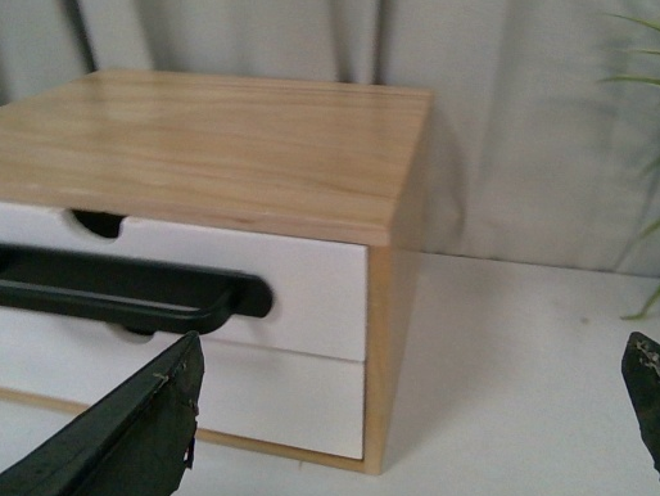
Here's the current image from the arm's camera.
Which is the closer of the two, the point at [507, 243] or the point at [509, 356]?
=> The closer one is the point at [509, 356].
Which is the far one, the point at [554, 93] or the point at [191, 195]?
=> Looks like the point at [554, 93].
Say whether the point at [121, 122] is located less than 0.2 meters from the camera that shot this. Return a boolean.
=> False
